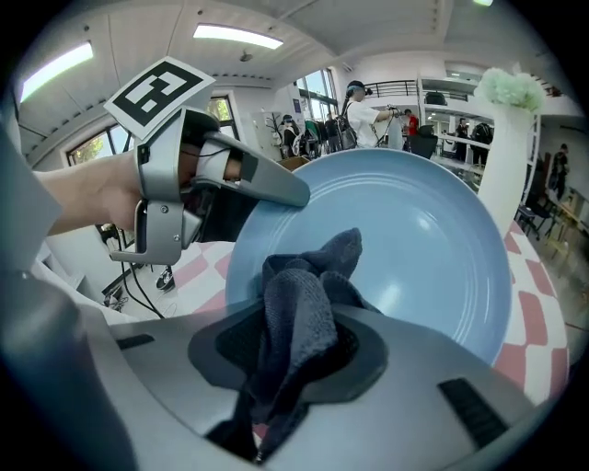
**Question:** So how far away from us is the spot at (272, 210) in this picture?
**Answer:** 13.5cm

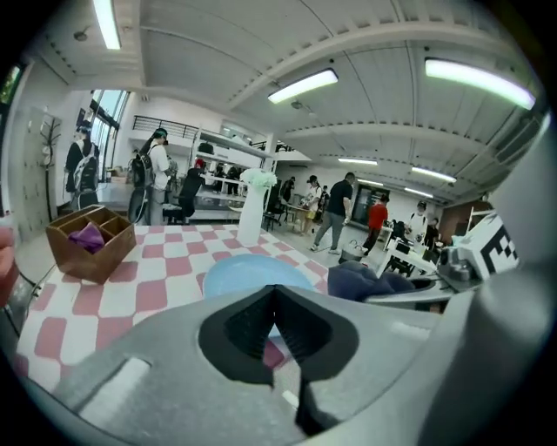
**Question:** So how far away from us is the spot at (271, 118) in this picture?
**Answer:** 278.9cm

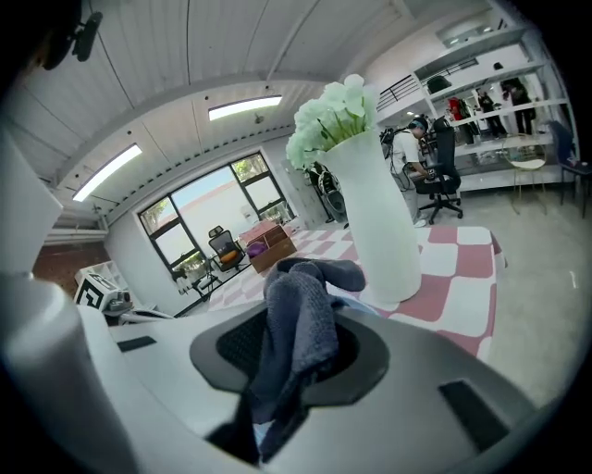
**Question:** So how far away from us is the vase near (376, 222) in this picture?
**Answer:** 15.2cm

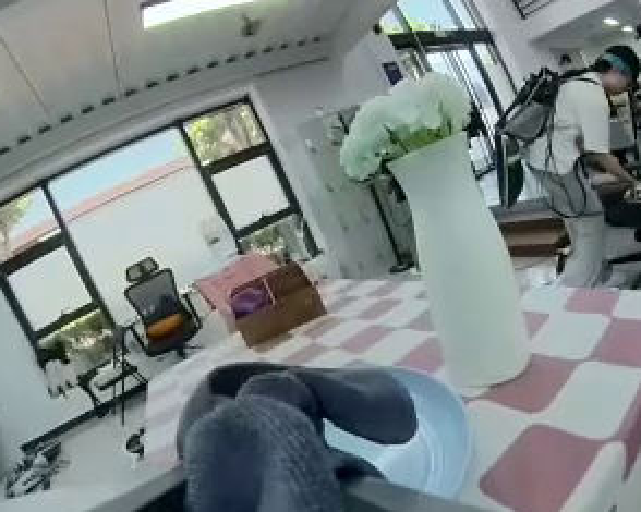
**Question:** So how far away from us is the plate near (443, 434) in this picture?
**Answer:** 25.2cm

